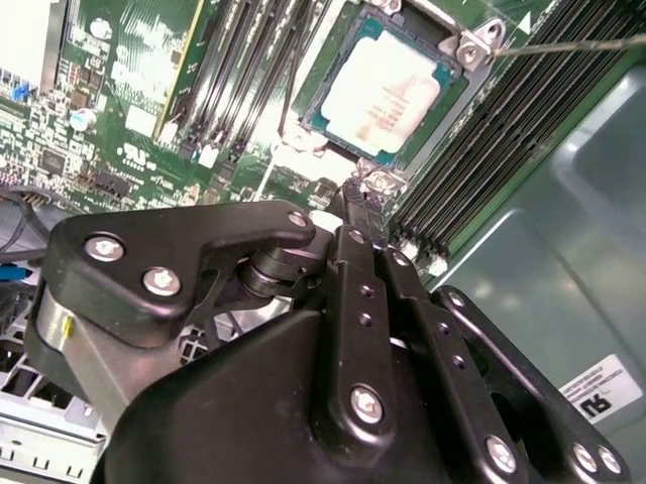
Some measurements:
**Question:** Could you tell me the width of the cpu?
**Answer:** 4.4cm.

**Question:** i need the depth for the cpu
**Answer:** 17.7cm.

